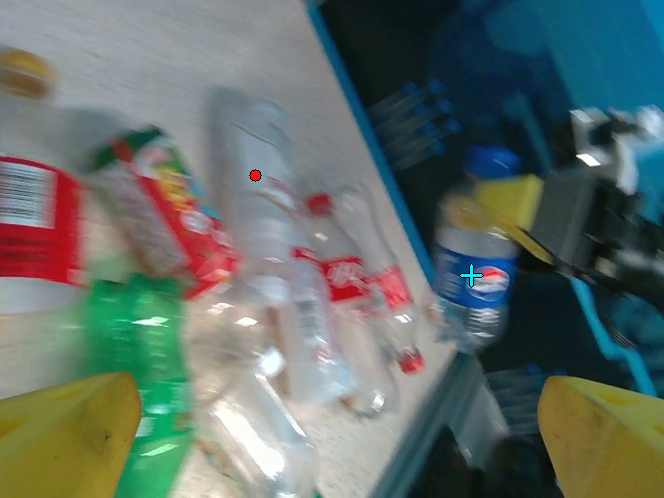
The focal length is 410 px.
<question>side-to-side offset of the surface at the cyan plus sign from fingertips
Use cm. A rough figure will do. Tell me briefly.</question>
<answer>10 cm right or so.</answer>
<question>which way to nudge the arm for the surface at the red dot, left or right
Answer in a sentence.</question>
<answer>Pretty sure it's left.</answer>
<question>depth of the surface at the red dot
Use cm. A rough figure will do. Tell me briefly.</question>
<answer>Estimated at 36 cm.</answer>
